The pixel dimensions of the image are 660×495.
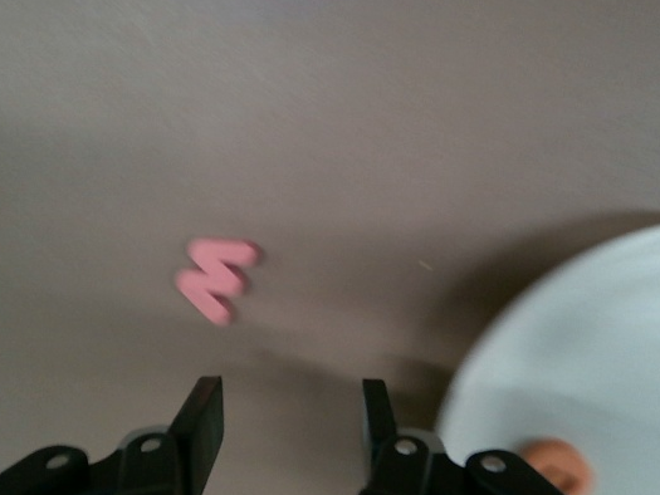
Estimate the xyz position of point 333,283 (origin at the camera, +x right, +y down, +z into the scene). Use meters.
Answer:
(0.001, 0.014, 0.200)

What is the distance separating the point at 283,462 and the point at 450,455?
74 mm

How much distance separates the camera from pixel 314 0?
18.1cm

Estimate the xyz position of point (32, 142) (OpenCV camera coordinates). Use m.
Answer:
(-0.123, -0.043, 0.197)

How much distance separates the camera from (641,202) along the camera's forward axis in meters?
0.187

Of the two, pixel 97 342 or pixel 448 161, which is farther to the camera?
pixel 97 342

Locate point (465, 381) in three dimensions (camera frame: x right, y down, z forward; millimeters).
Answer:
(49, 48, 176)

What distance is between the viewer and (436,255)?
0.640ft

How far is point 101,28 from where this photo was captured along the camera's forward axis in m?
0.188

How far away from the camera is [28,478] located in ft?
0.340

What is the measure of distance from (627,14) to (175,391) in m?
0.234

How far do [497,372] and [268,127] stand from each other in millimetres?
129

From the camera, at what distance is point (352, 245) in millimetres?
197

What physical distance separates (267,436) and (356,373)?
4.9 centimetres

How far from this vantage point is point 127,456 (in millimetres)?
113

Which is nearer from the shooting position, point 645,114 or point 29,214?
point 645,114

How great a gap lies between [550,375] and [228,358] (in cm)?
13.1

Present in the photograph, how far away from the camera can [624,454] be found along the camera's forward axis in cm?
19.9

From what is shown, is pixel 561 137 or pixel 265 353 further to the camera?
pixel 265 353

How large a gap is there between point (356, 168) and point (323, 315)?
2.43 inches

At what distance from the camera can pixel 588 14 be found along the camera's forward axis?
6.95 inches
